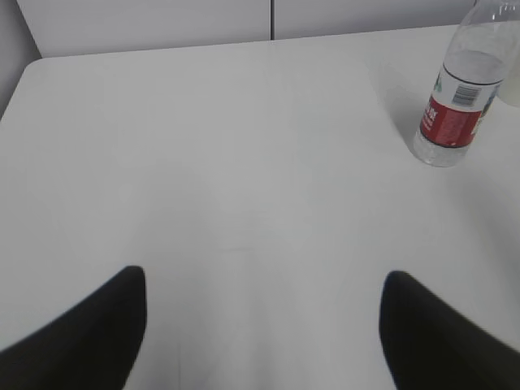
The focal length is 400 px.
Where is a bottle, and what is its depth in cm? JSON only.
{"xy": [483, 50], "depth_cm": 37.7}
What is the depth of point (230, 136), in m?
0.548
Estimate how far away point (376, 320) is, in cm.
10.1
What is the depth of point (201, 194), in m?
0.476
